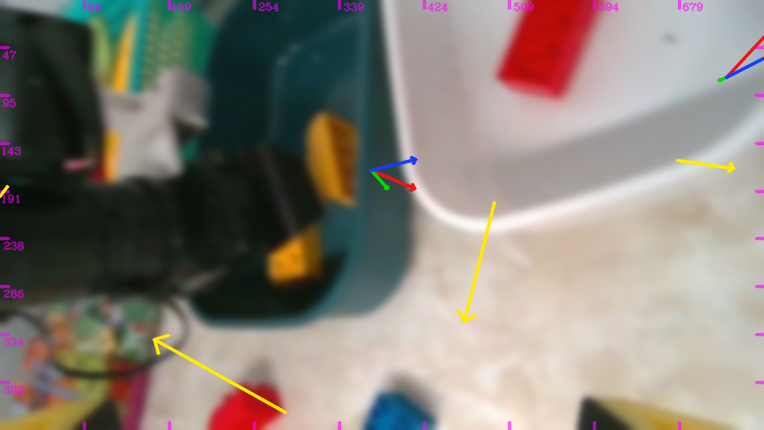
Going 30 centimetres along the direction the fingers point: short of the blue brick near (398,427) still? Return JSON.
{"answer": false}
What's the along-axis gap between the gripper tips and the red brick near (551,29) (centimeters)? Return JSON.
{"answer_cm": 23.1}
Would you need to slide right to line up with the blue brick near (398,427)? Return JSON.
{"answer": true}
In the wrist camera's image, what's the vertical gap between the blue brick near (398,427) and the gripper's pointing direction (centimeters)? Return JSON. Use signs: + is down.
{"down_cm": 16.4}
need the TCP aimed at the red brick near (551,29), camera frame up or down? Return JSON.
{"answer": "up"}
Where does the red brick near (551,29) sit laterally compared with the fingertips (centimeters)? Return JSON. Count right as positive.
{"right_cm": 10.4}
